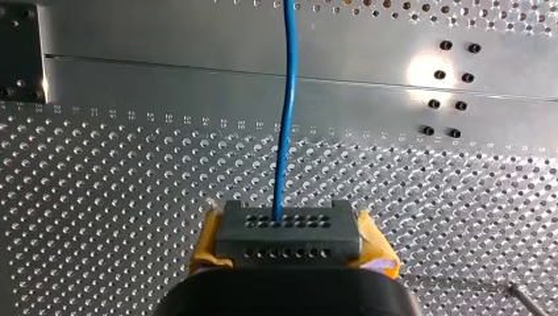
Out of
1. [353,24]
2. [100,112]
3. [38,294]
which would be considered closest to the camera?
[353,24]

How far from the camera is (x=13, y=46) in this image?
16.11 inches

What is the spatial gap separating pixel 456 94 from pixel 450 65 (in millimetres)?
32

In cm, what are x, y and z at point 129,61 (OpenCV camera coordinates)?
(-15.9, -11.4, 41.8)

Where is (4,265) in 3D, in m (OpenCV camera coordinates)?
(-0.342, 0.119, 0.491)

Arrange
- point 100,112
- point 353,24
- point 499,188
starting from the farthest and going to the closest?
point 499,188
point 100,112
point 353,24

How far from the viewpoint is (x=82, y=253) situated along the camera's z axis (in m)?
0.486

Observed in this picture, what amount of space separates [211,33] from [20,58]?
0.201 meters

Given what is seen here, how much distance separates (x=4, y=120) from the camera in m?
0.436

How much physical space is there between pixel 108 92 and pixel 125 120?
0.109 ft

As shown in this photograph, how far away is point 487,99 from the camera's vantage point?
0.431 metres

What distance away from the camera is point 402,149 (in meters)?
0.448

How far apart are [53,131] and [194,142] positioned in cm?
15.4

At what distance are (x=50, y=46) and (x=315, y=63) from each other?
276mm

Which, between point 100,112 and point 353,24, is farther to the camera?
point 100,112

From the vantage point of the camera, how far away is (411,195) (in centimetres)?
46.6

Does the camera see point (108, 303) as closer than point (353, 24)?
No

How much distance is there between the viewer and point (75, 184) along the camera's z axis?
0.459 m

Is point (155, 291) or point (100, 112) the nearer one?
point (100, 112)

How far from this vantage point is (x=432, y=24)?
40.7 centimetres

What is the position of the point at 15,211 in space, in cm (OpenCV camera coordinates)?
(-31.6, 5.0, 47.3)

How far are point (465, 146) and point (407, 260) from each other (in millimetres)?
153

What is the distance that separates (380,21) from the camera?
1.333 feet
